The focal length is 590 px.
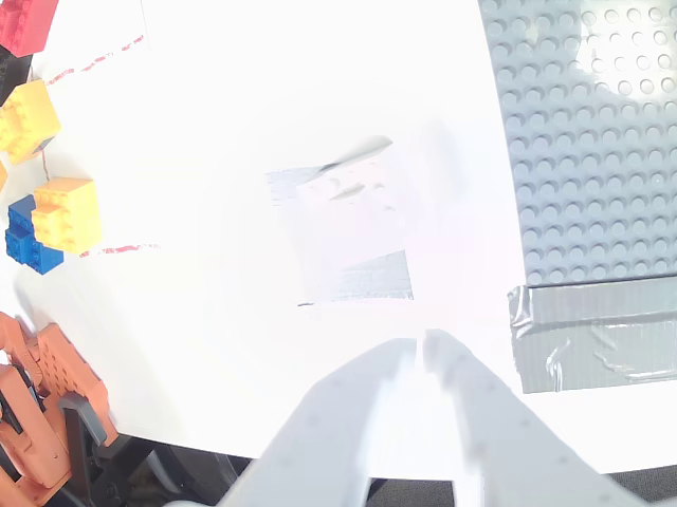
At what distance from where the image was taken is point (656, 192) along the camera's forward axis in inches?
6.96

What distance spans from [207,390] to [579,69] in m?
0.233

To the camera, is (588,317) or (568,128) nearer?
(568,128)

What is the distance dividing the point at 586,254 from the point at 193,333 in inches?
7.32

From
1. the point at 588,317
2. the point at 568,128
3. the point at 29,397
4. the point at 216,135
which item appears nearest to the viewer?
the point at 568,128

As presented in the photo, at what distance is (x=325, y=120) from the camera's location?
0.210 metres

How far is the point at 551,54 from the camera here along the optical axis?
17.3 centimetres

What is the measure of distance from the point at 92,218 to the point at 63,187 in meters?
0.023

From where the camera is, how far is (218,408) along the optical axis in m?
0.284

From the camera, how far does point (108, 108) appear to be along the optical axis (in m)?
0.239

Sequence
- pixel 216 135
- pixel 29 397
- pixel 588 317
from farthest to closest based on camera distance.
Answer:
pixel 29 397 > pixel 216 135 > pixel 588 317

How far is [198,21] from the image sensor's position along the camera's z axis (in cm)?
20.9

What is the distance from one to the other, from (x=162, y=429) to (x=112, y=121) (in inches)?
7.30

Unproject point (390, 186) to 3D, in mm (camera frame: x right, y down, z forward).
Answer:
(7, -16, 211)

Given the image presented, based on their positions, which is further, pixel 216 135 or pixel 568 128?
pixel 216 135

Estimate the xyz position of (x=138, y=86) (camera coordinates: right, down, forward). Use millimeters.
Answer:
(-103, -64, 229)

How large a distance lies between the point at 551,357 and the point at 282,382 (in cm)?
12.4

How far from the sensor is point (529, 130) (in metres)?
0.186

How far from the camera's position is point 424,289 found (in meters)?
0.221

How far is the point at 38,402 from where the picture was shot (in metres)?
0.303

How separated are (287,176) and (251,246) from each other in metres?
0.037

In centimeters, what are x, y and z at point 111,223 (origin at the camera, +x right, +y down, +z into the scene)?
(-12.9, -0.4, 26.3)
